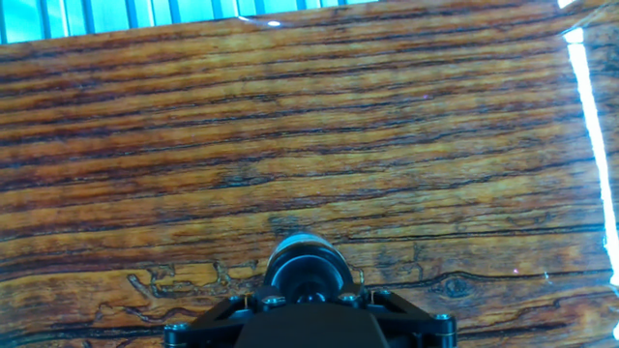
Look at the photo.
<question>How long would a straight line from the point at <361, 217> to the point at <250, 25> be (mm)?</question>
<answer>214</answer>
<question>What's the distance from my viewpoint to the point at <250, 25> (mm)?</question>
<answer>422</answer>
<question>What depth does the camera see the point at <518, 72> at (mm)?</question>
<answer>438</answer>
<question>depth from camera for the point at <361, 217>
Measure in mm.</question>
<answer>424</answer>
